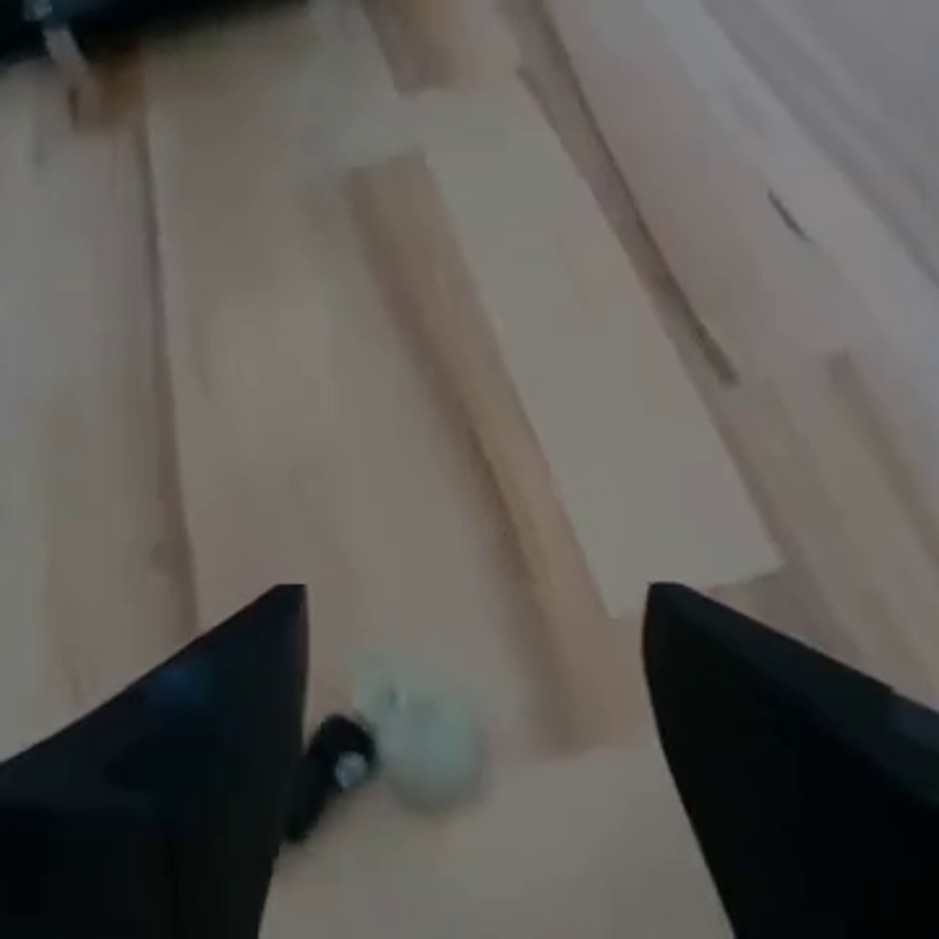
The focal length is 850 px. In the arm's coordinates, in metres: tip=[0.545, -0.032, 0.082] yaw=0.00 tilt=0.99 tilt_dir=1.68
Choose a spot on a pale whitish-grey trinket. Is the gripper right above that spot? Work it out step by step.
Pale whitish-grey trinket: pixel (423, 736)
Spot straight below the gripper: (504, 790)
Error right in the image ≈ -0.014 m
Error up in the image ≈ 0.007 m
Image right, in the arm's axes = (cos(yaw), sin(yaw)) = (cos(0.00), sin(0.00)) = (1.000, 0.000)
Image up, in the arm's axes = (-sin(yaw), cos(yaw)) = (0.000, 1.000)
Move = error right * image right + error up * image up = -0.014 * (1.000, 0.000) + 0.007 * (0.000, 1.000) = (-0.014, 0.007) m
Target = tip + move = (0.545, -0.032) + (-0.014, 0.007) = (0.531, -0.025) m
Distance to move = sqrt((-0.014)^2 + 0.007^2) = 0.016 m
Lined up (within 0.02 m)? 0.016 < 0.02, so yes
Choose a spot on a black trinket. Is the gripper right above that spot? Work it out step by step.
Black trinket: pixel (332, 757)
Spot straight below the gripper: (504, 790)
Error right in the image ≈ -0.034 m
Error up in the image ≈ 0.005 m
Image right, in the arm's axes = (cos(yaw), sin(yaw)) = (cos(0.00), sin(0.00)) = (1.000, 0.000)
Image up, in the arm's axes = (-sin(yaw), cos(yaw)) = (0.000, 1.000)
Move = error right * image right + error up * image up = -0.034 * (1.000, 0.000) + 0.005 * (0.000, 1.000) = (-0.034, 0.005) m
Target = tip + move = (0.545, -0.032) + (-0.034, 0.005) = (0.511, -0.027) m
Distance to move = sqrt((-0.034)^2 + 0.005^2) = 0.034 m
Lined up (within 0.02 m)? 0.034 >= 0.02, so no
